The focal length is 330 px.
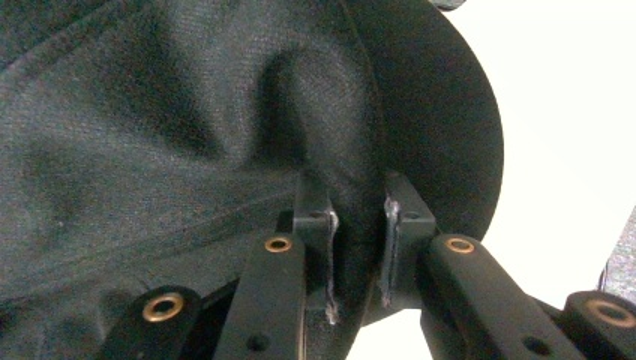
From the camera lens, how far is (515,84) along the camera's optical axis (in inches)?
13.97

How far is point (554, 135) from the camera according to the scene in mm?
346

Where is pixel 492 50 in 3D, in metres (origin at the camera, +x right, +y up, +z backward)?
(0.195, 0.144, -0.360)

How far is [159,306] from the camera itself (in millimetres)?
61

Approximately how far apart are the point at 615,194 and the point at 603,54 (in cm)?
14.4

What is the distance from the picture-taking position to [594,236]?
34.0 centimetres

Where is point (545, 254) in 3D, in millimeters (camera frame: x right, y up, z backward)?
(249, -81, -353)

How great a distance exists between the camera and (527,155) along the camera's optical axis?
354 mm

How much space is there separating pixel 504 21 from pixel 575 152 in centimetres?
16.0

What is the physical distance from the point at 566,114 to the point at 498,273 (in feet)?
1.213

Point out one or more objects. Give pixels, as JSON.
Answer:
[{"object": "brim", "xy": [444, 129]}]

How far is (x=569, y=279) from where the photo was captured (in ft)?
1.141

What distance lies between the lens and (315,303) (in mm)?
85

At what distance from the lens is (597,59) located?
33.5 centimetres

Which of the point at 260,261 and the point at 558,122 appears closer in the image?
the point at 260,261

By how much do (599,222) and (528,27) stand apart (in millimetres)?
220
